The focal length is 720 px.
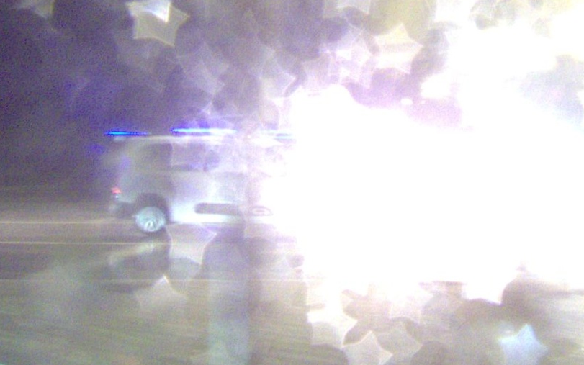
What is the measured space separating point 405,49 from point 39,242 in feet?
31.6

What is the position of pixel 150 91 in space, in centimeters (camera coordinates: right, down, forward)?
(-820, -533, 4419)

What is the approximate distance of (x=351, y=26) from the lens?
6218mm

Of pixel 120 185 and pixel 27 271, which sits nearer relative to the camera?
pixel 27 271

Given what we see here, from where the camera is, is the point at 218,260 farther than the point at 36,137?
No

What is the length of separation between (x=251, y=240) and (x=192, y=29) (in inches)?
358

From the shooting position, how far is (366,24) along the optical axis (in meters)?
6.12

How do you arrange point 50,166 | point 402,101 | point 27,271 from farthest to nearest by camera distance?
point 50,166, point 27,271, point 402,101

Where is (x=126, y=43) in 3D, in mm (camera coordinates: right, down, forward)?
(-9687, -8102, 44448)

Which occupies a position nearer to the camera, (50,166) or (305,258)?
(305,258)

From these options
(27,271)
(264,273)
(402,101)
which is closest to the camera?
(402,101)

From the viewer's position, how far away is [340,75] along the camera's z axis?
1305 inches

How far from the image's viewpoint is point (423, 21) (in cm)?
616

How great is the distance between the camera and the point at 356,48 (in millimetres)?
6107

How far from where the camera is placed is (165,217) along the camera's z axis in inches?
535

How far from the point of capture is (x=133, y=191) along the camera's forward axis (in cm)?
1362

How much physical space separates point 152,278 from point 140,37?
3200cm

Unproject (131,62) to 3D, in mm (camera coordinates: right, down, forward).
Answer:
(-9434, -7049, 44714)

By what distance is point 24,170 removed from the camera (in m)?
41.8

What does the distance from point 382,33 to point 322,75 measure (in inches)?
1082

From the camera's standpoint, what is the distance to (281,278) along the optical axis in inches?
512

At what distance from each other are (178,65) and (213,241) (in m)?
30.7

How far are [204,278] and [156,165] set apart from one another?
7.24 ft
